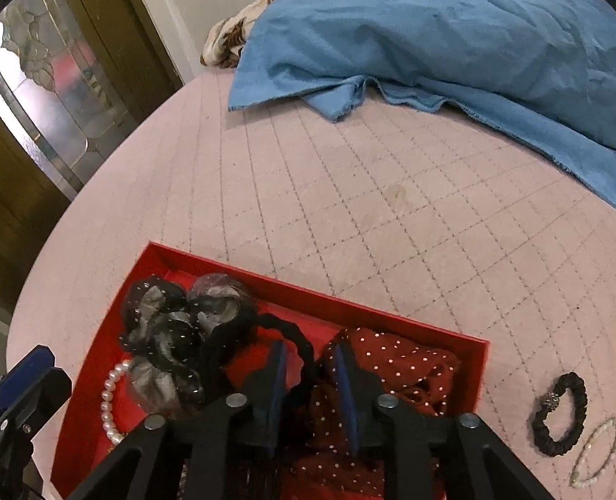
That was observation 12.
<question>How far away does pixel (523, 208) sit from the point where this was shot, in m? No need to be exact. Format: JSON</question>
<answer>{"result_m": 0.19}</answer>
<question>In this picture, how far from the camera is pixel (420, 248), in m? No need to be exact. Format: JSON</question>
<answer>{"result_m": 0.18}</answer>
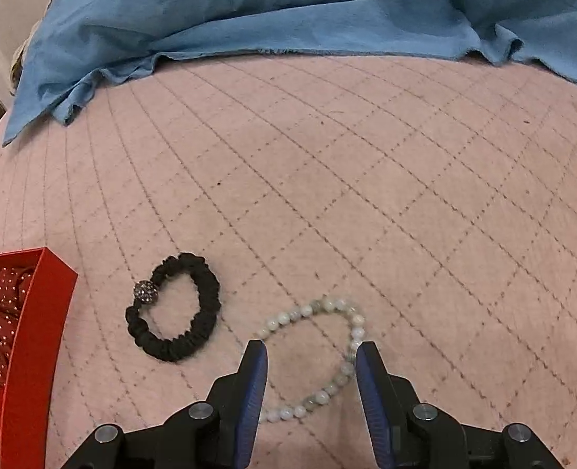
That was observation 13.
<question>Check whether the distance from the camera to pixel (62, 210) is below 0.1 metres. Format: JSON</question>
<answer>{"result": false}</answer>
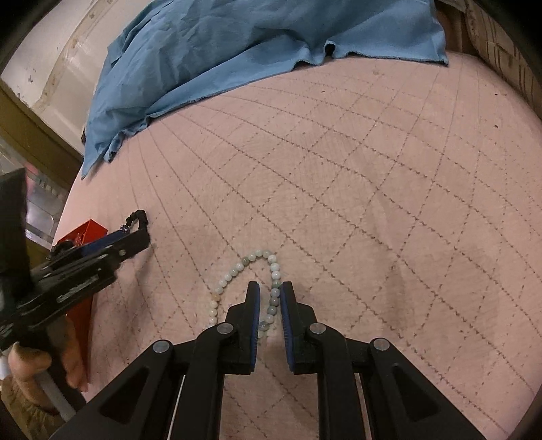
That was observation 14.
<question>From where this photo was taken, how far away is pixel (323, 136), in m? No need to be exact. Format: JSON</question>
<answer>{"result_m": 0.16}</answer>
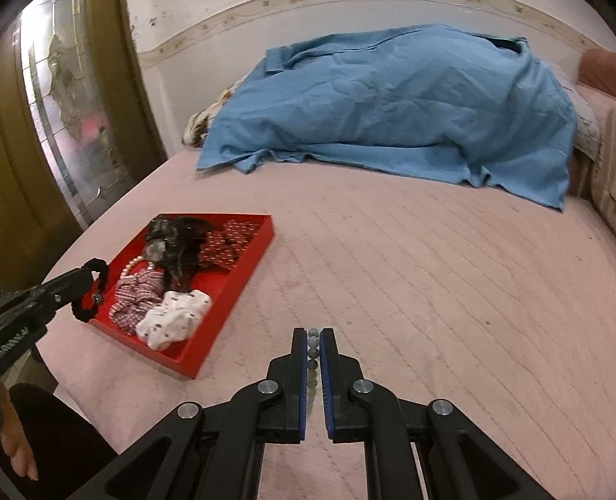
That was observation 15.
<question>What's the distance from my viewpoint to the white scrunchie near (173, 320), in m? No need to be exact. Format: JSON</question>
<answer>{"result_m": 0.21}</answer>
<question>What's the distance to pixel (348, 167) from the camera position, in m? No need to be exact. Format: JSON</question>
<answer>{"result_m": 0.55}</answer>
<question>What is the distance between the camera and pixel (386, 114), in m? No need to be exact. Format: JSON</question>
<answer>{"result_m": 0.49}</answer>
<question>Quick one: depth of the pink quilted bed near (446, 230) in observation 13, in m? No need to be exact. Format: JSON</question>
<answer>{"result_m": 0.16}</answer>
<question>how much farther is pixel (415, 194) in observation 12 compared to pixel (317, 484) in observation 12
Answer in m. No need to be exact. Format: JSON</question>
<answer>{"result_m": 0.11}</answer>
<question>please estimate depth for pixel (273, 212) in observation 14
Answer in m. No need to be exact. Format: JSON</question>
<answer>{"result_m": 0.15}</answer>
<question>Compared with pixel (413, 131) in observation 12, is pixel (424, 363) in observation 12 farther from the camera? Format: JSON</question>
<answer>{"result": false}</answer>
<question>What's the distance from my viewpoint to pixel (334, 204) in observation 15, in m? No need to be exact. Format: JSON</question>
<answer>{"result_m": 0.43}</answer>
